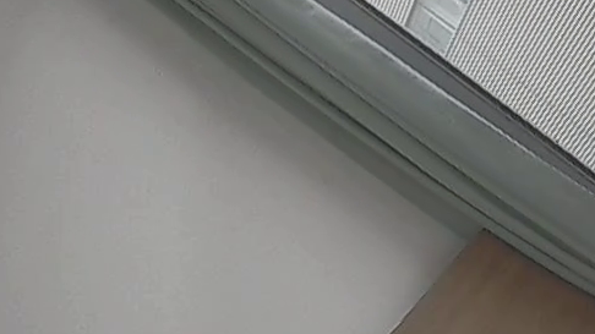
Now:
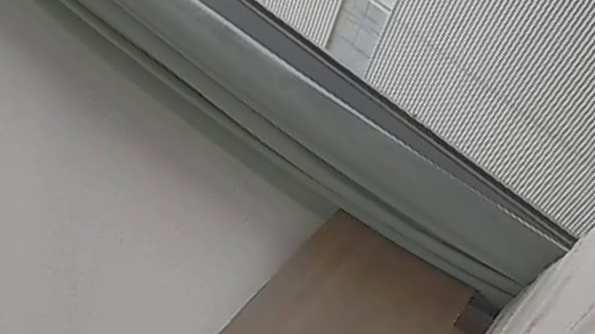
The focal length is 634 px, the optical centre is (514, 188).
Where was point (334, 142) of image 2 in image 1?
[488, 165]
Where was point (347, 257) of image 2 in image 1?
[495, 275]
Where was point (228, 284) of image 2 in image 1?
[380, 299]
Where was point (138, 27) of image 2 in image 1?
[287, 49]
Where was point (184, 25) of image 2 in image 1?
[338, 48]
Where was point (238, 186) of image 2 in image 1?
[381, 204]
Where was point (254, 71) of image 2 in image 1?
[409, 95]
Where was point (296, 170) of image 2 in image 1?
[444, 191]
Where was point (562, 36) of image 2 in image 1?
out of view
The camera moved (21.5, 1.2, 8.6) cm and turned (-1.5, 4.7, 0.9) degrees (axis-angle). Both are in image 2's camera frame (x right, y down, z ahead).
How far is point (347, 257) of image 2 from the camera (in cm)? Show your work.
In image 1: (495, 275)
Lens distortion: small
With the camera's turn undone = (495, 275) rotated by (1.5, -4.7, -0.9) degrees = (444, 259)
Disparity in x = 444 - 347 = 97 px
Pixels from centre = 444 - 514 = -70 px
Depth = (focal length · move right - pixels from centre · move ahead) / disparity = (634 · 21.5 - (-70) · 8.6) / 97 = (13631 - (-602)) / 97 = 14233 / 97 = 146.7 cm
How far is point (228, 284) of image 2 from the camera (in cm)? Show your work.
In image 1: (380, 299)
Lens distortion: too large to triangulate
Depth ≈ 134.5 cm
